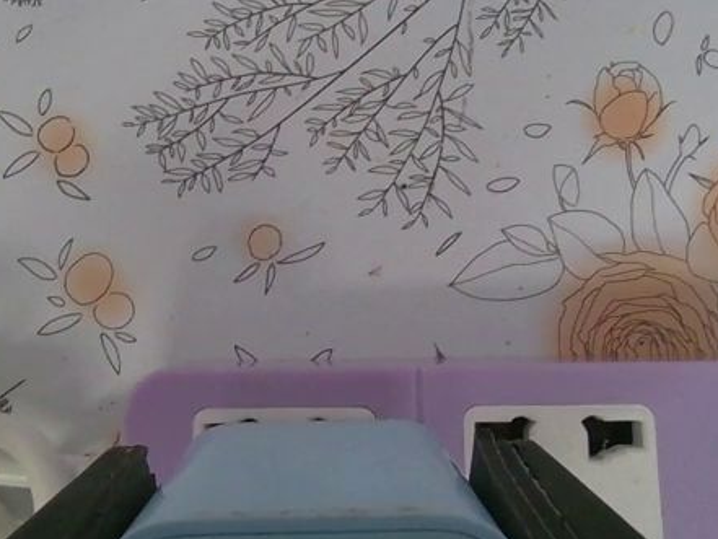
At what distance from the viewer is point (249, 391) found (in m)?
0.130

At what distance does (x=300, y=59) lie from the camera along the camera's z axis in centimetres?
16.8

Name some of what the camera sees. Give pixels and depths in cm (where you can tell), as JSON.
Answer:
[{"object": "blue plug", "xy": [313, 526], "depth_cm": 6.9}, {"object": "uncovered socket", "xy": [562, 437]}, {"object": "floral tablecloth", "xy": [350, 85], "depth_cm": 16.7}]

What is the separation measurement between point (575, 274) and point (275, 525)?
112 millimetres

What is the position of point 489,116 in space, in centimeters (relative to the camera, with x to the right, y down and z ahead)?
(3.0, -3.6, 16.7)

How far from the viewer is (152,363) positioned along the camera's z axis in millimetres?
160

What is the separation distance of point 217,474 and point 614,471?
0.077 metres

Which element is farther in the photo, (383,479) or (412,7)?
(412,7)

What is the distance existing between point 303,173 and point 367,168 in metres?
0.015

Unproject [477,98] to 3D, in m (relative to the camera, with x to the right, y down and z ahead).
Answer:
(0.028, -0.041, 0.167)

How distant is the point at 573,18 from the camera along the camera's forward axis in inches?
6.66

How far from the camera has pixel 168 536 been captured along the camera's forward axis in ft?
0.224

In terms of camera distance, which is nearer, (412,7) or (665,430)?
(665,430)

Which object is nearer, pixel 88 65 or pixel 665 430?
pixel 665 430

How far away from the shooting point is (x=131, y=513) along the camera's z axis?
0.082 m

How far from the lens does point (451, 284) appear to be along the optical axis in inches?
6.39

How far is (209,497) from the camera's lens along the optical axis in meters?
0.075
